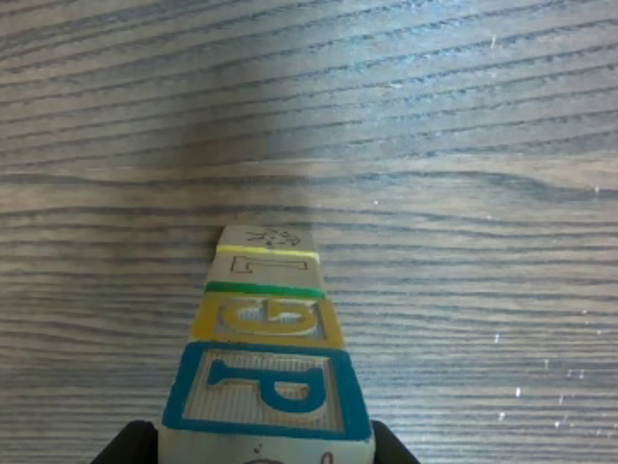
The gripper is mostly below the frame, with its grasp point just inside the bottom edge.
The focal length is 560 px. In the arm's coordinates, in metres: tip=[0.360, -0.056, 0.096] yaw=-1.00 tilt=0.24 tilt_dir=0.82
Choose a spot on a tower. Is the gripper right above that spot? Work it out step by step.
Tower: pixel (268, 389)
Where the gripper would land: (237, 453)
Error right in the image ≈ 0.004 m
Error up in the image ≈ 0.014 m
Image right, in the arm's axes = (cos(yaw), sin(yaw)) = (cos(-1.00), sin(-1.00)) = (0.540, -0.841)
Image up, in the arm's axes = (-sin(yaw), cos(yaw)) = (0.841, 0.540)
Move = error right · image right + error up · image up = 0.004 · (0.540, -0.841) + 0.014 · (0.841, 0.540) = (0.014, 0.004) m
Target = tip + move = (0.360, -0.056) + (0.014, 0.004) = (0.374, -0.052) m
Length of the move = √(0.014² + 0.004²) = 0.015 m
Lined up (within 0.02 m)? 0.015 < 0.02, so yes
